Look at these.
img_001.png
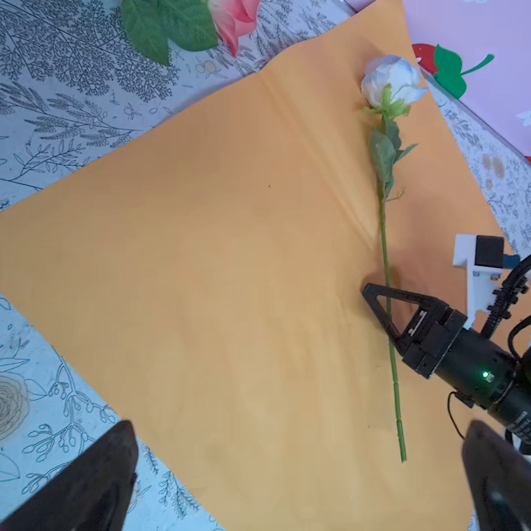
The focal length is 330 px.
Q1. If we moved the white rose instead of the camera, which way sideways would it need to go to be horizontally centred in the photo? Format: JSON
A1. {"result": "left"}

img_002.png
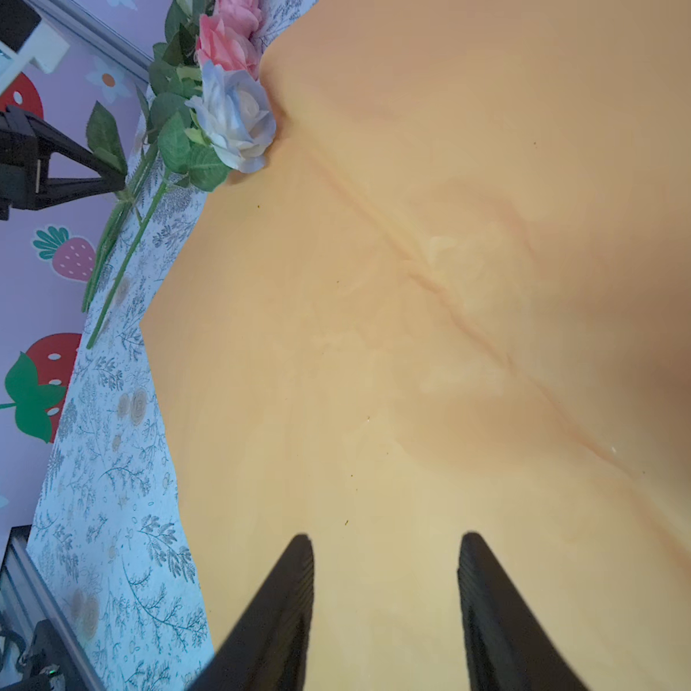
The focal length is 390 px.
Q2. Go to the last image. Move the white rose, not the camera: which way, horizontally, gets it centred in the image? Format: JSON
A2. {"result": "right"}

